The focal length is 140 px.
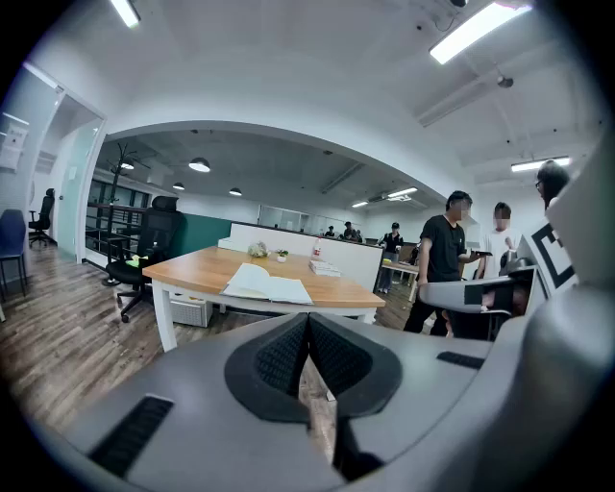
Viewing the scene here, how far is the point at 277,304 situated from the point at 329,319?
0.403m

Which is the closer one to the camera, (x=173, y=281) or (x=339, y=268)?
(x=173, y=281)

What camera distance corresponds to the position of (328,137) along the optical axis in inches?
59.30

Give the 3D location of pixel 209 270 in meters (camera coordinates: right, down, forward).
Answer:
(-0.408, 0.117, 0.547)

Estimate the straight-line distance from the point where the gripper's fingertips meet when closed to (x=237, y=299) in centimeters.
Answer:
41.3

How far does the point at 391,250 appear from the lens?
9.444 ft

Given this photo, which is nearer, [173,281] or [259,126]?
[173,281]

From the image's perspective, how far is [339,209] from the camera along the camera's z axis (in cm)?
495.9

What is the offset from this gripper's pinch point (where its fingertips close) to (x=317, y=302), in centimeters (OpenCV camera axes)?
(3.7, 15.8, 38.5)

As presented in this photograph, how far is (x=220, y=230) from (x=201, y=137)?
336.8cm

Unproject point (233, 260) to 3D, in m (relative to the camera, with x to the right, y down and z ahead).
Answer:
(-0.408, 0.102, 0.782)

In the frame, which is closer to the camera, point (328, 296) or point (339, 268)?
point (328, 296)

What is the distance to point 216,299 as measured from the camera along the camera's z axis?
429mm

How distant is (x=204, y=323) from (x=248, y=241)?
0.866 meters

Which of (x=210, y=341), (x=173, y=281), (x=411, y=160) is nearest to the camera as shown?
(x=210, y=341)

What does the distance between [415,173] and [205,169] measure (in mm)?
4132

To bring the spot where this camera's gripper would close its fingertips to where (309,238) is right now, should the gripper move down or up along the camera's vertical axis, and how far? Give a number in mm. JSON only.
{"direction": "up", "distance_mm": 98}

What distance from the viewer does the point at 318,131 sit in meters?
1.475

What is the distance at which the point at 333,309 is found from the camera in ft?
1.702

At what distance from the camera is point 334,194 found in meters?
4.889

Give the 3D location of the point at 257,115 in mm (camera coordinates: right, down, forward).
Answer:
(-553, -1475, 1312)

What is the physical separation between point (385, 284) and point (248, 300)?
11.272ft

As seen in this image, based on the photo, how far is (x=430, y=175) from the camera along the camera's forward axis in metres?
1.916

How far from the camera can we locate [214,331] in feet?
3.488

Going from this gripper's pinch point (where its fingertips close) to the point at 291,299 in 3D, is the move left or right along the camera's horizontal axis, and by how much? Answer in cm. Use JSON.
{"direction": "left", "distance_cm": 5.2}

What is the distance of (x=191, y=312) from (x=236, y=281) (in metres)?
1.035

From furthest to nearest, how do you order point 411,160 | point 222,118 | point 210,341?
point 411,160
point 222,118
point 210,341
